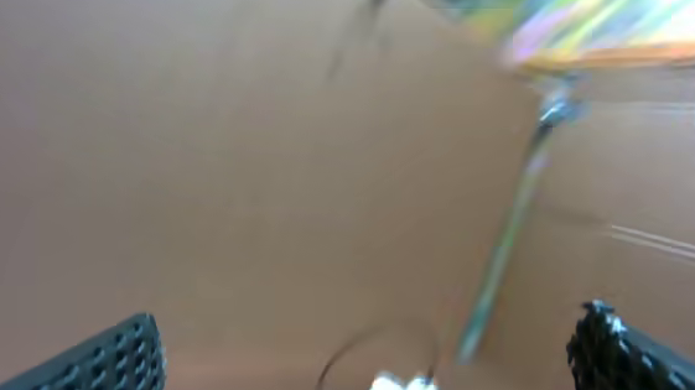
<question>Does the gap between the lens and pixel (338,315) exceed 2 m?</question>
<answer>no</answer>
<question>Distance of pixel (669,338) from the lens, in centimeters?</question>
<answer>Depth: 79.5 cm.</answer>
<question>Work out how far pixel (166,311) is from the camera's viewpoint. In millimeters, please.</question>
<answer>Roughly 615 mm.</answer>
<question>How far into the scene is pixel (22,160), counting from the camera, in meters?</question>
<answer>The depth is 0.498 m.</answer>
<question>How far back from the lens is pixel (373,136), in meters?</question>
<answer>Somewhere near 0.795 m.</answer>
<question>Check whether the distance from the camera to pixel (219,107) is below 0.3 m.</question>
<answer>no</answer>
